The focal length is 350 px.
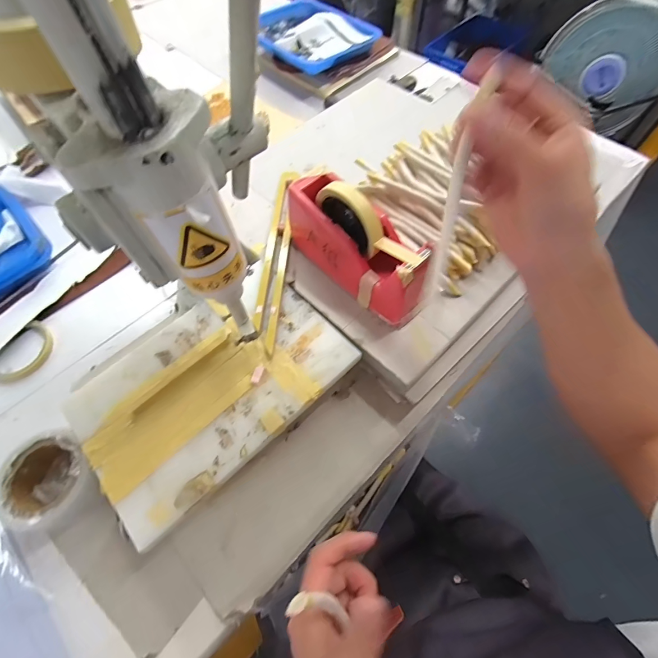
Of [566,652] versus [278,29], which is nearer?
[566,652]

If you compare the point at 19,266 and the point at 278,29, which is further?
the point at 278,29

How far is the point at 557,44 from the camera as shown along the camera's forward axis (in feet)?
3.861

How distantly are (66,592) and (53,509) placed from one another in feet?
0.299

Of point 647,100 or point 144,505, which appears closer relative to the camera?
point 144,505

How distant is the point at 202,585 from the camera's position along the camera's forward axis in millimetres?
367

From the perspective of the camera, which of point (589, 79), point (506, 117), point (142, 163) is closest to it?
point (142, 163)

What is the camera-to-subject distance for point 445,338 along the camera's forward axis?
424mm

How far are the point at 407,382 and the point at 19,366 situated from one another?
530 mm

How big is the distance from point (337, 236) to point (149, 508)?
34.6 cm

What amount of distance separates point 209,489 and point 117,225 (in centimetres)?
26.5

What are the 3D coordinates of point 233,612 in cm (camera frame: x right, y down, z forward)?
(-9.5, 28.2, 34.9)

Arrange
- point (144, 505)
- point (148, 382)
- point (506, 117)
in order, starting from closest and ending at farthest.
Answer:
point (506, 117), point (144, 505), point (148, 382)

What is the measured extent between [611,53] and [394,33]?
3.327ft

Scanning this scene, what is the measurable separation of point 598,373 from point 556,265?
0.379ft

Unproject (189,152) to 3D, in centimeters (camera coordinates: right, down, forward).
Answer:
(-8.0, -10.1, 20.0)

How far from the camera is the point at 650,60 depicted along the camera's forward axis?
1115 mm

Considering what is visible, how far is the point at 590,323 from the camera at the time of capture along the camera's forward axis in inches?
10.70

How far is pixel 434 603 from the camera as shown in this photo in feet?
1.369

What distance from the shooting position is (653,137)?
1.535 meters

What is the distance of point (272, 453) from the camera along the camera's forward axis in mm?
429

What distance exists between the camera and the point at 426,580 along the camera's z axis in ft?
1.471

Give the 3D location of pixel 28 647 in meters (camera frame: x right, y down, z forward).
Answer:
(-0.293, 0.311, 0.342)
